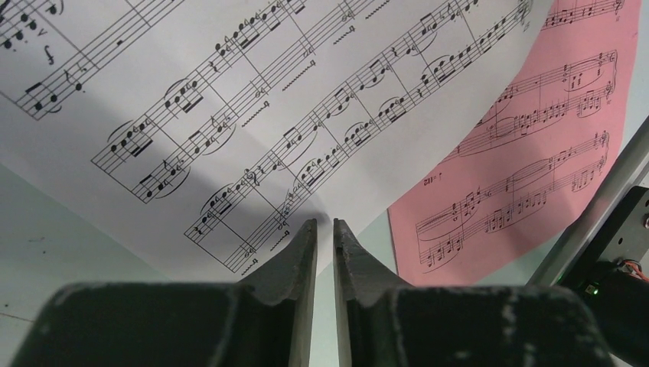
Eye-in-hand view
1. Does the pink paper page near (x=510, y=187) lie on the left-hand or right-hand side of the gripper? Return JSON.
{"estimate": "right"}
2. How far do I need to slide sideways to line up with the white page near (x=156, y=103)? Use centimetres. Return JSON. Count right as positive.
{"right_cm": -5.7}
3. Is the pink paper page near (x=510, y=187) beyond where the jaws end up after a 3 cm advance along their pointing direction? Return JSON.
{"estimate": true}
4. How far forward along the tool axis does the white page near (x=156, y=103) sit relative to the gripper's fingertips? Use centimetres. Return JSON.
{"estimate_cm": 1.2}
